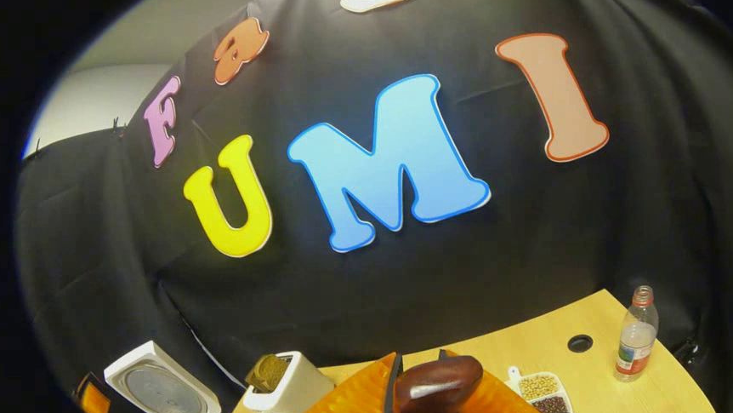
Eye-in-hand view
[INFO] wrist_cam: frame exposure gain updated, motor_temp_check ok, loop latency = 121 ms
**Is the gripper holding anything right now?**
It seems to be holding a smooth, shiny, dark reddish-brown object at the bottom of the view.

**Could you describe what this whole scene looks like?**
Large colourful cut-out letters, including a yellow U, a blue M and a tan I, hang on a black cloth backdrop. Below them is a light wooden table with a clear bottle, a white divided dish of small grains or beans, and a white container. Orange gripper fingers reach in from the bottom edge with a dark, shiny object between them.

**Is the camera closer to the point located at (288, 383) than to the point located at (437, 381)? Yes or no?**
no

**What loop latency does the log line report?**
121 ms

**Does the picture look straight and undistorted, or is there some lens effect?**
There is a strong wide-angle lens effect, with curved lines and dark rounded corners.

